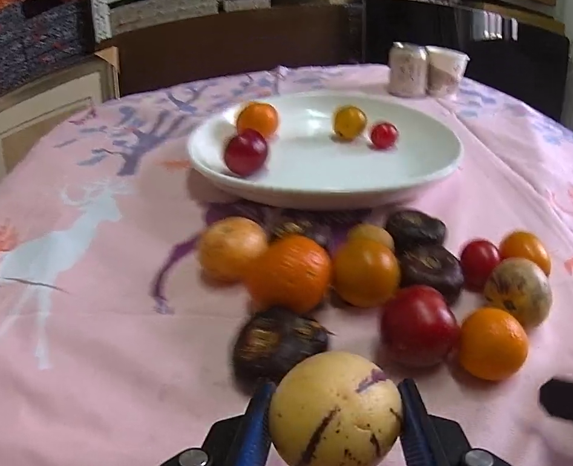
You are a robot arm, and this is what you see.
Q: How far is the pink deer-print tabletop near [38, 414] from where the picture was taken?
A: 14.9 cm
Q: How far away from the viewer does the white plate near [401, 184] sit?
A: 24.5 cm
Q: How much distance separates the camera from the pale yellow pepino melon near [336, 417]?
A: 8.5 cm
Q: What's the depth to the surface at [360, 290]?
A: 19.0 cm
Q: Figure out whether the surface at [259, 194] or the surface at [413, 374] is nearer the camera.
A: the surface at [413, 374]
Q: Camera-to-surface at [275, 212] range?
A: 28.4 cm
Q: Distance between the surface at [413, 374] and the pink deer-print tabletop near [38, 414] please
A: 19.9 cm
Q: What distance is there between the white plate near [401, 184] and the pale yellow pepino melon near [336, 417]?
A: 19.2 cm
